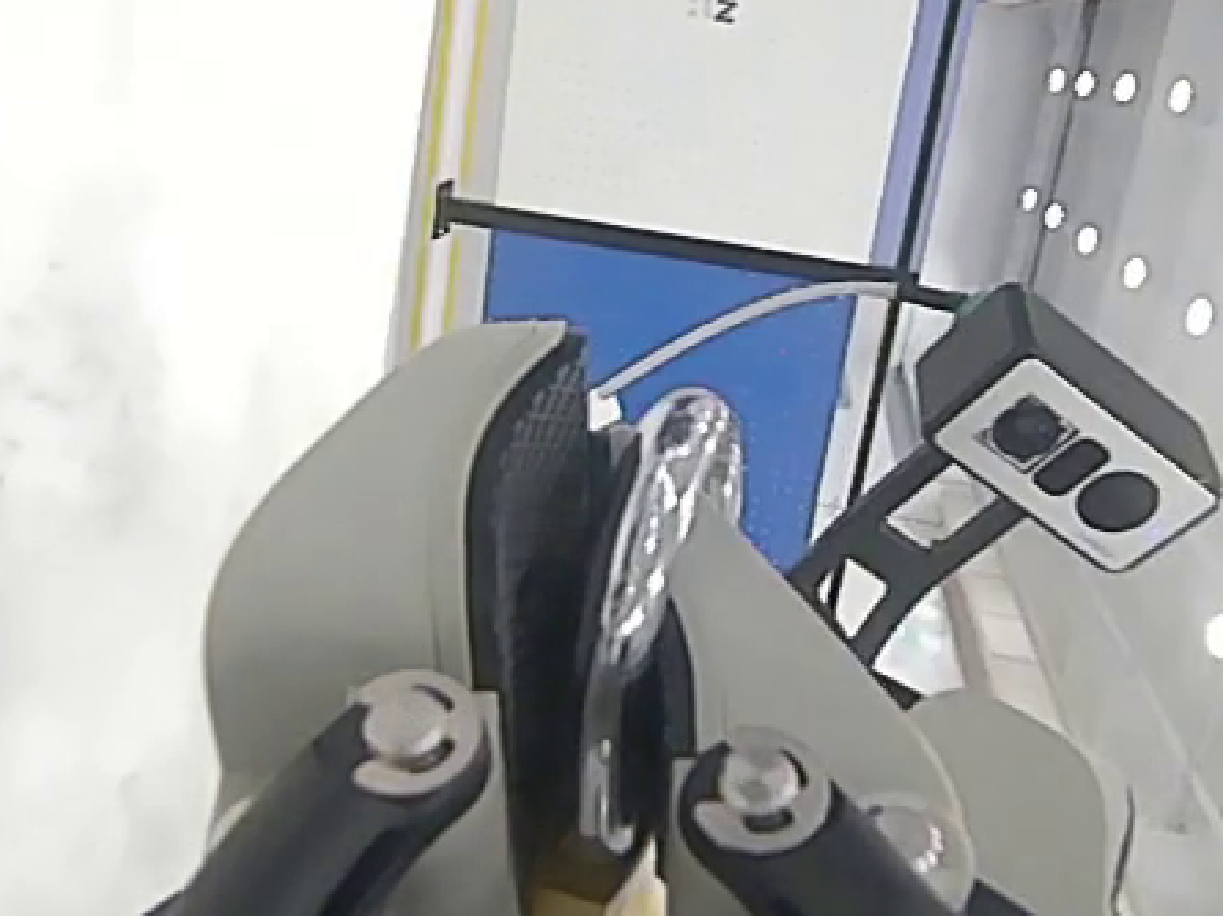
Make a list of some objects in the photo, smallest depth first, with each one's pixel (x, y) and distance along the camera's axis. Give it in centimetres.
black gray camera: [1021, 399], 28.5 cm
blue partition panel: [780, 377], 322.5 cm

